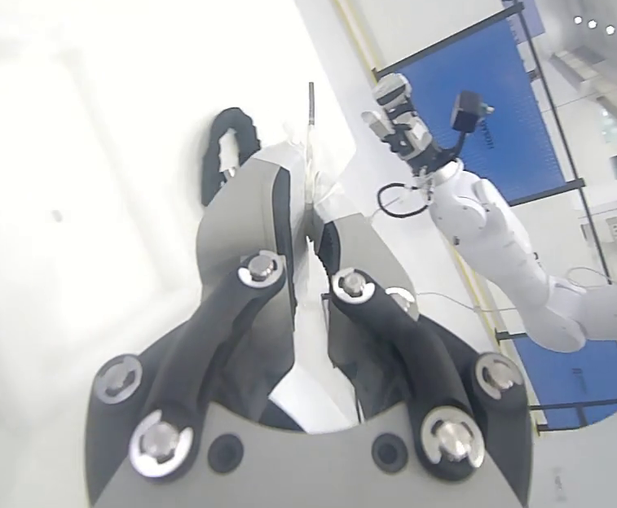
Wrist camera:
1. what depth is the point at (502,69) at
2542 millimeters.
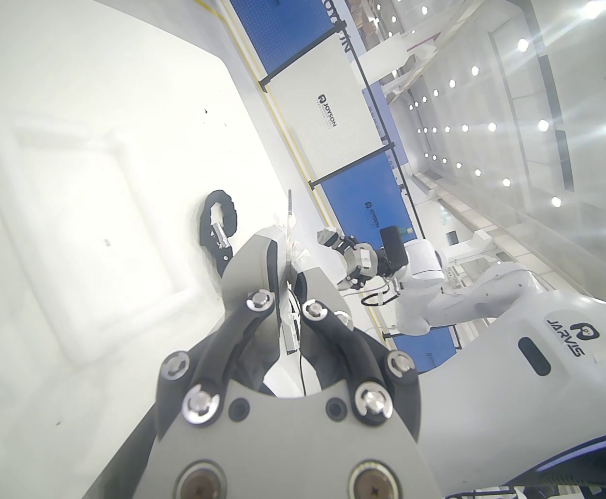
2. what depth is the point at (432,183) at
6320 millimeters.
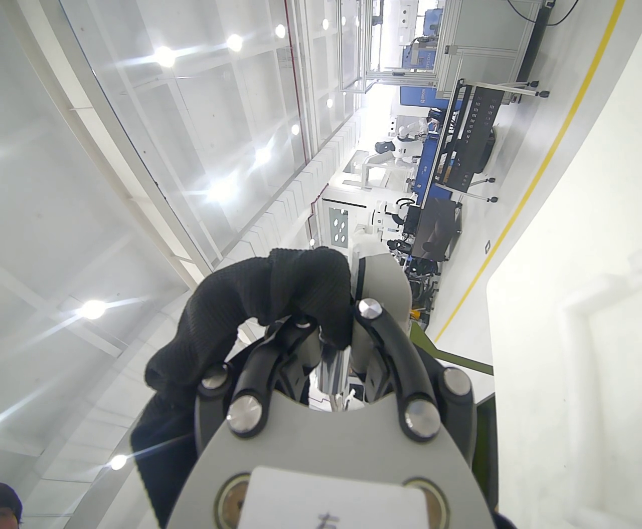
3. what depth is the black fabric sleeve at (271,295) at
84 millimeters.
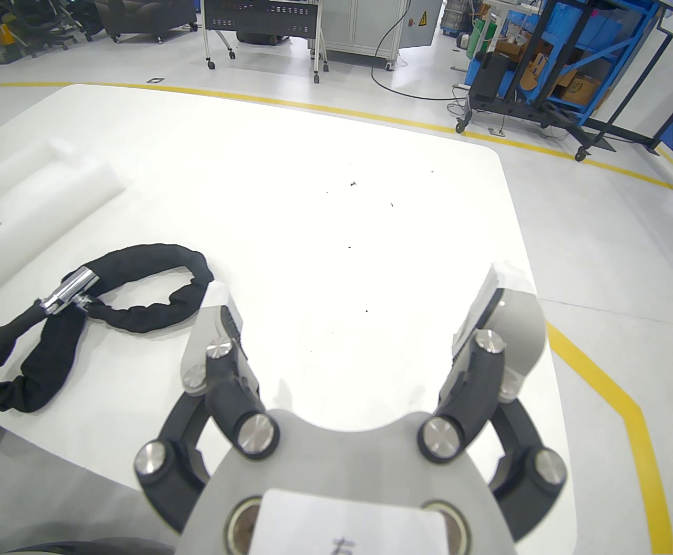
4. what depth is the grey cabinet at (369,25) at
2456 millimeters.
